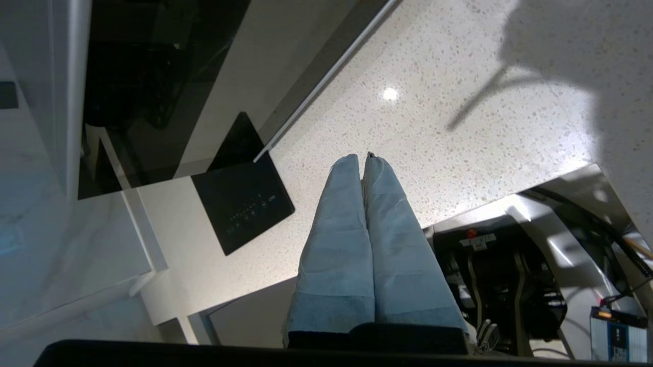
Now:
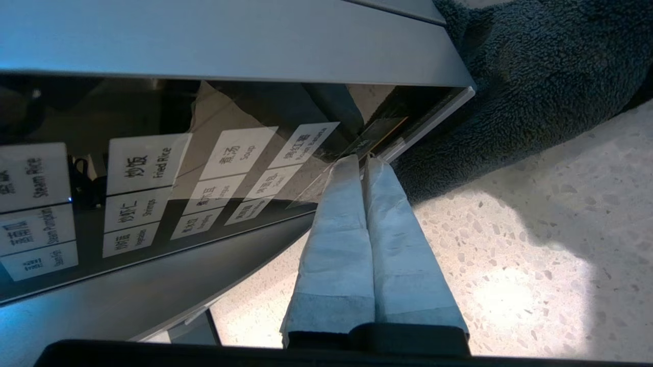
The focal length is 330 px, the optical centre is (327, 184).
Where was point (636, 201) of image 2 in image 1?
out of view
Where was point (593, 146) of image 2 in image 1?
out of view
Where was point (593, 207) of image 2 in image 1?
out of view
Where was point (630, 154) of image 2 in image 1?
out of view
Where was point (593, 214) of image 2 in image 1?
out of view
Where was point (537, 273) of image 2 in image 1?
out of view
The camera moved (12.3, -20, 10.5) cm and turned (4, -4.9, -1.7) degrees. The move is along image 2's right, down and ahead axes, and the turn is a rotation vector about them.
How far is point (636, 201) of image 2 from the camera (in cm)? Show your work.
Match in image 1: out of view, so can't triangulate
Depth by eye ≈ 10.4 cm
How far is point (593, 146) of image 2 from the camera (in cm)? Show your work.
Match in image 1: out of view, so can't triangulate
Depth by eye ≈ 11.0 cm
